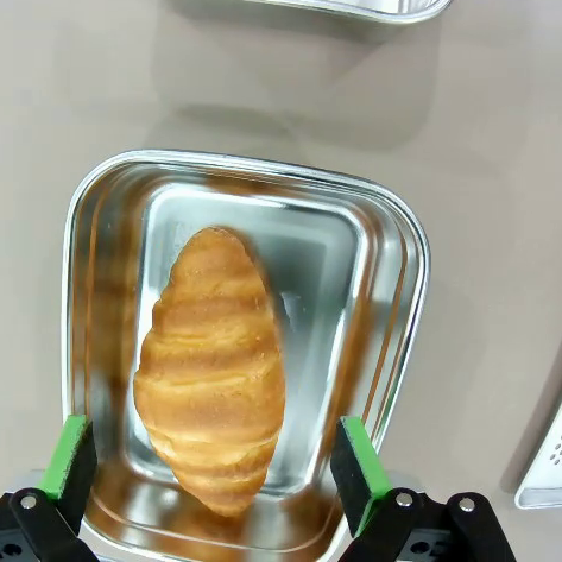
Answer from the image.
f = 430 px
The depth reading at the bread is 7 inches.
